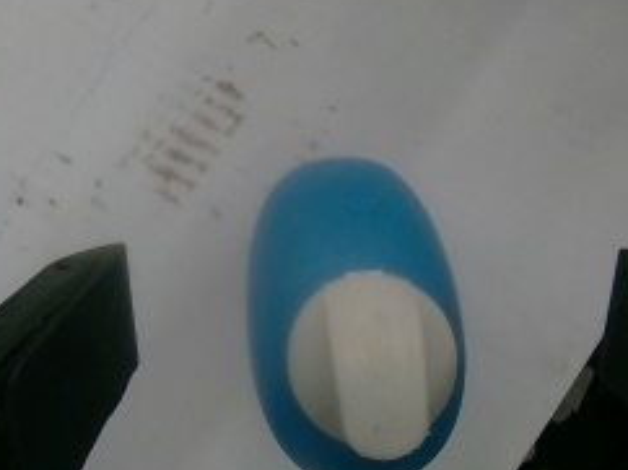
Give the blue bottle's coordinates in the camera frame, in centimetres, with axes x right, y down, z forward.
[0.8, 1.3, 10.6]

